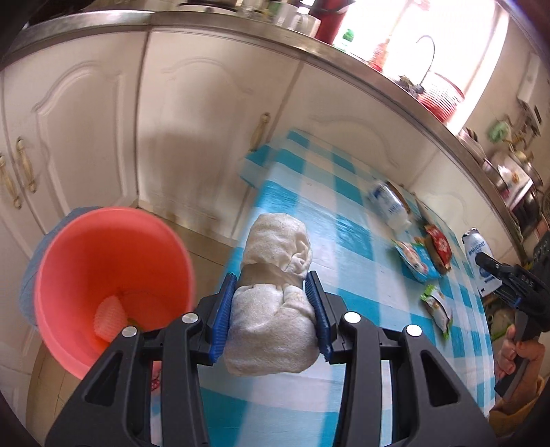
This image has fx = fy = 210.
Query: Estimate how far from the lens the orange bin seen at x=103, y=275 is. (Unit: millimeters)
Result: Close to 276 mm.
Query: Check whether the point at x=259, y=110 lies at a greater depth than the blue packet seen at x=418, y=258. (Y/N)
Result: Y
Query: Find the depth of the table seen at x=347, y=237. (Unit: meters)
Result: Roughly 0.242 m from the viewpoint.
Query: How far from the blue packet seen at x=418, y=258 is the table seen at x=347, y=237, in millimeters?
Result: I'd say 131 mm.
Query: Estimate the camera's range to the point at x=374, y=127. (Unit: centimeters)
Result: Estimated at 41.5 cm.
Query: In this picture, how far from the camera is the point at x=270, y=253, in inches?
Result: Depth: 4.7 in.
